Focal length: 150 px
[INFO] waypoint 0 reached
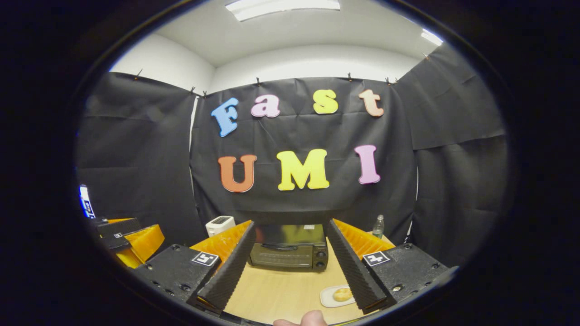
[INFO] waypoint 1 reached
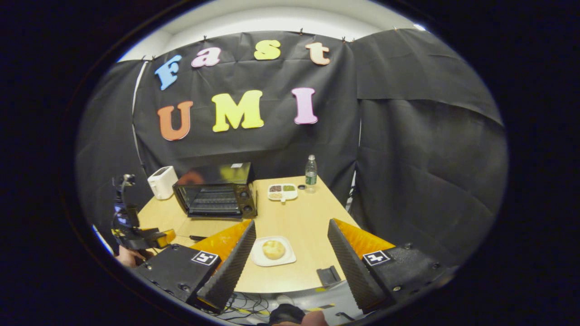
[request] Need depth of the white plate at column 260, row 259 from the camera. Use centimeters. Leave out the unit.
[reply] 36.5
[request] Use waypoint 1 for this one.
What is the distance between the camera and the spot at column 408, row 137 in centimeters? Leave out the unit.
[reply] 59.6
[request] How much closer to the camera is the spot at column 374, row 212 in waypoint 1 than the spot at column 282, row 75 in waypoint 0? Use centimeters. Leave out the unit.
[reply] 27.9
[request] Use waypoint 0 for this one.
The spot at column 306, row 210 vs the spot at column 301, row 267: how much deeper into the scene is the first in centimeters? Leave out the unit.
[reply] 47.8
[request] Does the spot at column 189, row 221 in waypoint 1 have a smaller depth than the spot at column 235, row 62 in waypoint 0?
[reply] Yes
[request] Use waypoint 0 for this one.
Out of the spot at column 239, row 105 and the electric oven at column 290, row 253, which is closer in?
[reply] electric oven at column 290, row 253
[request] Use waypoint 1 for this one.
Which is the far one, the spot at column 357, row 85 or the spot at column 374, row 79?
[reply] spot at column 357, row 85
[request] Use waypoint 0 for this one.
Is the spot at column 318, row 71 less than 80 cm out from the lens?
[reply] No
